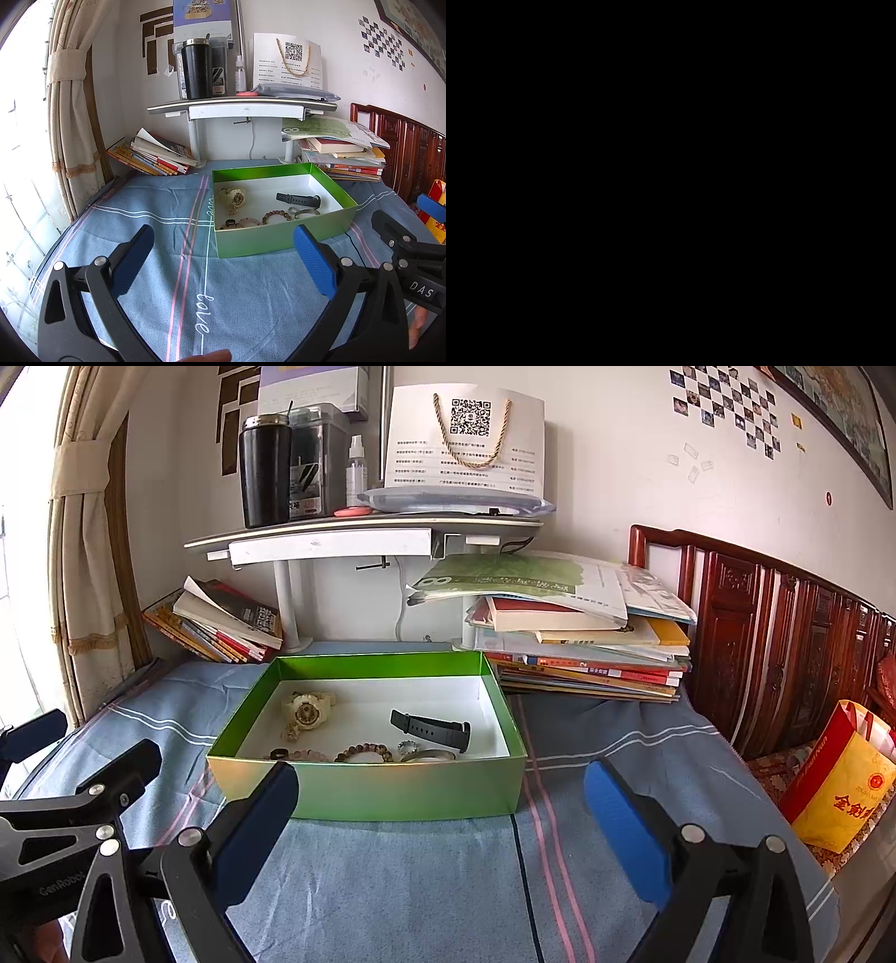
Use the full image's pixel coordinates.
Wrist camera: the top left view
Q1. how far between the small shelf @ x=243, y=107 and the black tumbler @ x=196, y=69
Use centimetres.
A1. The 3D distance between the small shelf @ x=243, y=107 and the black tumbler @ x=196, y=69 comes to 15.0 centimeters.

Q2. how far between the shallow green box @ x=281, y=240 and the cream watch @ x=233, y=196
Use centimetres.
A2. The 3D distance between the shallow green box @ x=281, y=240 and the cream watch @ x=233, y=196 comes to 15.4 centimeters.

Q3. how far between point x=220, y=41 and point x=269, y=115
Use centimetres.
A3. The 3D distance between point x=220, y=41 and point x=269, y=115 comes to 26.1 centimeters.

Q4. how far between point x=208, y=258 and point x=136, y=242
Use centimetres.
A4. The 3D distance between point x=208, y=258 and point x=136, y=242 comes to 22.2 centimeters.

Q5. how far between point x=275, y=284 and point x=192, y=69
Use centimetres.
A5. The 3D distance between point x=275, y=284 and point x=192, y=69 comes to 46.3 centimeters.

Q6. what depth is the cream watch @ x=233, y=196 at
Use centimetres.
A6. Measured from the camera, the cream watch @ x=233, y=196 is 38.1 centimeters away.

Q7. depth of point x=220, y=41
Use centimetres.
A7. The estimated depth of point x=220, y=41 from the camera is 35.4 centimeters.

